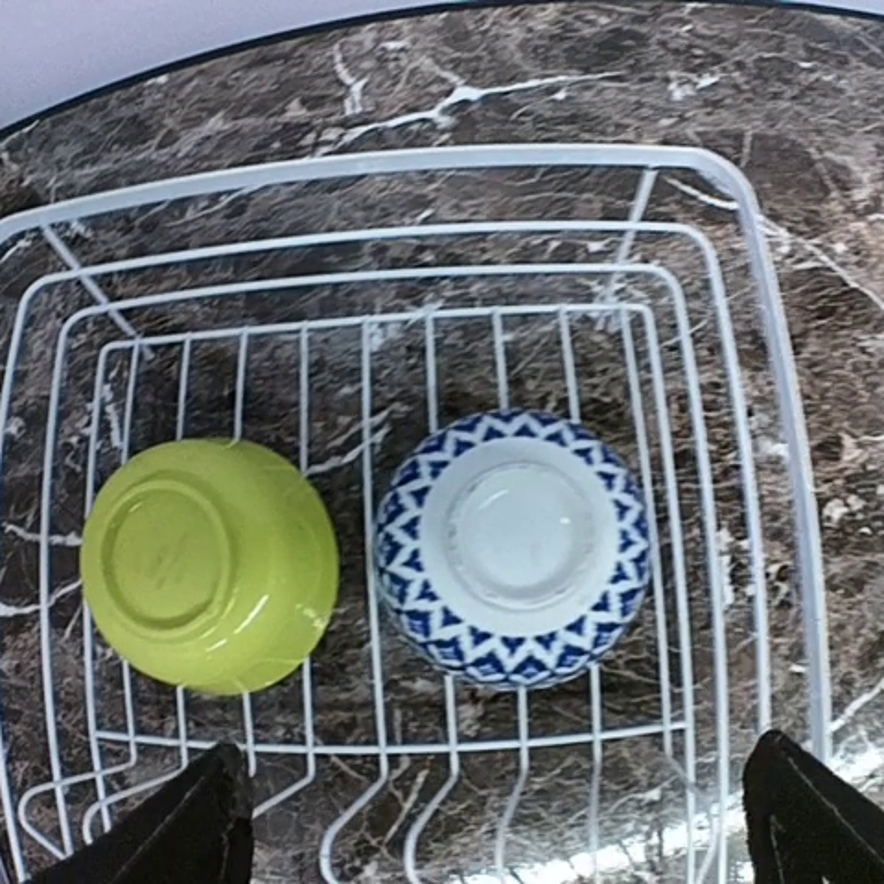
Question: Were the lime-green bowl at pixel (209,557) exchanged with an item placed at the very middle of the picture, in which direction, left or right, would the lime-green bowl at pixel (209,557) be carried?
Answer: right

Question: Should a planner that only sees the right half of the picture be able to grasp the lime-green bowl at pixel (209,557)?
Answer: no

